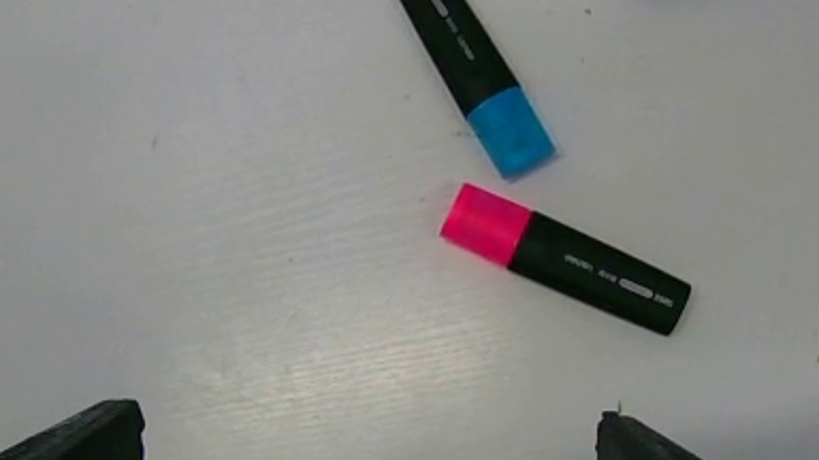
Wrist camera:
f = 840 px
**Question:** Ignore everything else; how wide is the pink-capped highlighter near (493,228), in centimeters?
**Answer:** 2.5

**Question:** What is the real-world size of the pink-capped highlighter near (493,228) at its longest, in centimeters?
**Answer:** 10.4

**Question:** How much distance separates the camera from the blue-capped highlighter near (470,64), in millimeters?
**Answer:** 359

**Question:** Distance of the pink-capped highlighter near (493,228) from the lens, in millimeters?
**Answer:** 349

